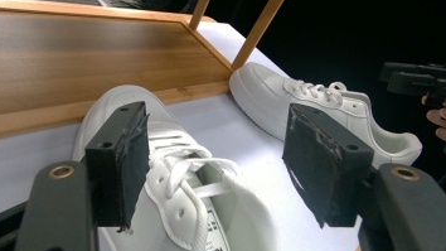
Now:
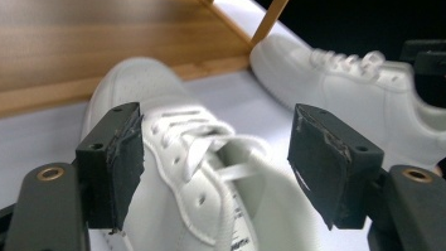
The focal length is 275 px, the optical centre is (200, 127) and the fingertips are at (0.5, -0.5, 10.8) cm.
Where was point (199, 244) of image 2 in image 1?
[179, 250]
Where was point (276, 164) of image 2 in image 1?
[245, 183]
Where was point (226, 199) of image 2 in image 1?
[201, 213]
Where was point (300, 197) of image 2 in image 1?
[265, 212]
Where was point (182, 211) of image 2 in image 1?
[164, 223]
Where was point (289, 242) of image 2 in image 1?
out of view
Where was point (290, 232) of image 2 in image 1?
[256, 242]
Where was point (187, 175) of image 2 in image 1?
[169, 193]
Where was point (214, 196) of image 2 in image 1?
[192, 210]
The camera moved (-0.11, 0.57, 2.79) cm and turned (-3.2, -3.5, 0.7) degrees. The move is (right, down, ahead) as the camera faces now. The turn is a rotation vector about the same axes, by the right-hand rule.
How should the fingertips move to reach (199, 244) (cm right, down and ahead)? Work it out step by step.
Match in image 1: (179, 250)
Lens distortion: small
Without the rotation = (179, 250) rotated by (3.2, 3.5, -0.7) degrees = (198, 232)
Parallax in y = 232 - 244 = -12 px
Pixels from centre = 232 - 127 = 105 px
Depth = (focal length * move down - pixels from centre * move ahead) / parallax = (275 * 0.57 - 105 * 2.79) / (-12) = (156.75 - 292.95) / (-12) = -136.2 / (-12) = 11.3 cm
Right of the camera = (x - centre x) * depth / focal length = (199 - 200) * 11.3 / 275 = 0.0 cm
Down from the camera = (y - centre y) * depth / focal length = (244 - 127) * 11.3 / 275 = 4.8 cm
Offset = (right, down, depth) - fingertips = (0.0, 4.8, 11.3) - (0.5, -0.5, 10.8) = (-0.5, 5.3, 0.5) cm
Would the fingertips close on that exact spot? no
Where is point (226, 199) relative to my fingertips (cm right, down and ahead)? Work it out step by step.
Match in image 1: (201, 213)
Lens distortion: small
Without the rotation = (201, 213) rotated by (3.2, 3.5, -0.7) degrees = (219, 196)
Parallax in x = 219 - 226 = -7 px, too small to triangulate
Depth by eye: about 11.3 cm
Right of the camera = (x - centre x) * depth / focal length = (226 - 200) * 11.3 / 275 = 1.1 cm
Down from the camera = (y - centre y) * depth / focal length = (199 - 127) * 11.3 / 275 = 3.0 cm
Offset = (right, down, depth) - fingertips = (1.1, 3.0, 11.3) - (0.5, -0.5, 10.8) = (0.6, 3.5, 0.5) cm
Would the fingertips close on that exact spot? no
